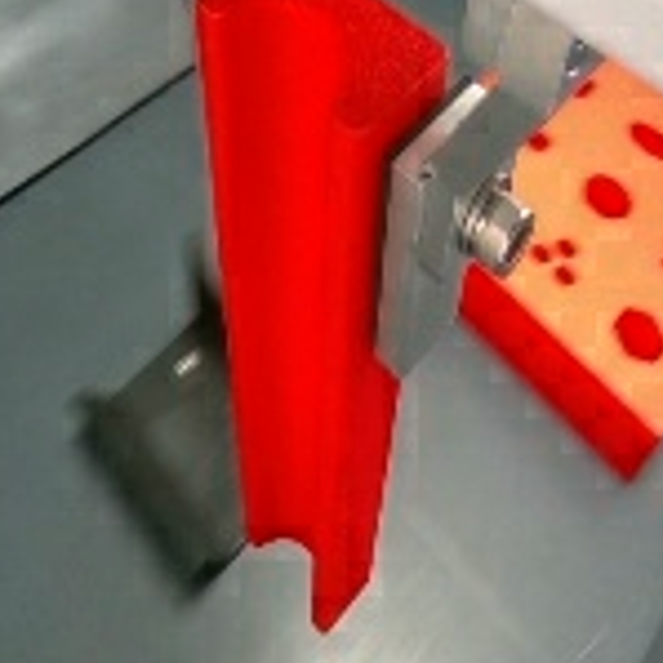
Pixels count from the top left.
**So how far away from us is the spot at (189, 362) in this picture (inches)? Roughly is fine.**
Somewhere near 19 inches.

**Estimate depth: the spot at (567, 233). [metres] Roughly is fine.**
Maybe 0.51 metres.

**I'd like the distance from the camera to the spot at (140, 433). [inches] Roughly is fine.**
Estimated at 18 inches.

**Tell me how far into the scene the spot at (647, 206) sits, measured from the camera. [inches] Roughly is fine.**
The depth is 21 inches.

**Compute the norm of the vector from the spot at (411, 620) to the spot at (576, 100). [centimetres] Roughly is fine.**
Close to 35 centimetres.

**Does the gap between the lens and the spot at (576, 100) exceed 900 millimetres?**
No

